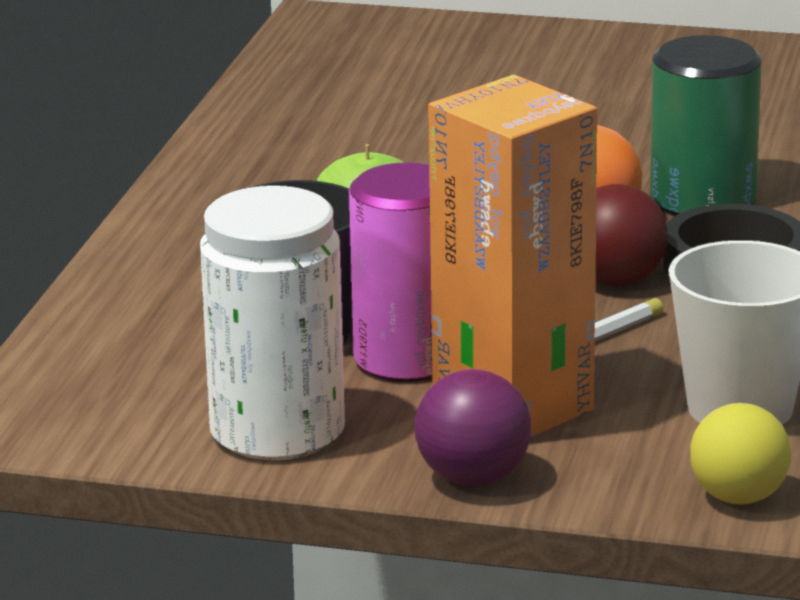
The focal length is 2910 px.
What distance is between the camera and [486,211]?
5.451 ft

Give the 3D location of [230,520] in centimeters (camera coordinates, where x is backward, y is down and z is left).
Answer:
(-167.3, 12.7, 9.8)

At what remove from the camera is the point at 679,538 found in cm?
161.1

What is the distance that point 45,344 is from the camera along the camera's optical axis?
184.2cm

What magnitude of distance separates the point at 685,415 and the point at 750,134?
307 millimetres

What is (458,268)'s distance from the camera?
1.698 metres

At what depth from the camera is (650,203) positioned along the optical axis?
187.9 centimetres

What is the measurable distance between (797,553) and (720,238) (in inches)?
16.08

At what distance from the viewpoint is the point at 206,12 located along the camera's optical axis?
4339 mm

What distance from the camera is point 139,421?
1746mm

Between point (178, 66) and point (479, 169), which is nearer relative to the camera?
point (479, 169)

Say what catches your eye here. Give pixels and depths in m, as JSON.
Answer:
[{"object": "ball", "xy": [740, 453], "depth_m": 1.610}]

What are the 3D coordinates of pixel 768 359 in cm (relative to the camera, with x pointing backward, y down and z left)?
(-169.1, 3.5, -21.4)

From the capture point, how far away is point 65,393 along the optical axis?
1.781 metres

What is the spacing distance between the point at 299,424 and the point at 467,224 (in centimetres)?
15.1

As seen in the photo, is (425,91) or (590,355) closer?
(590,355)

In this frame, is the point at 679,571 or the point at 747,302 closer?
the point at 679,571

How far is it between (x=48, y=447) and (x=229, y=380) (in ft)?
0.404
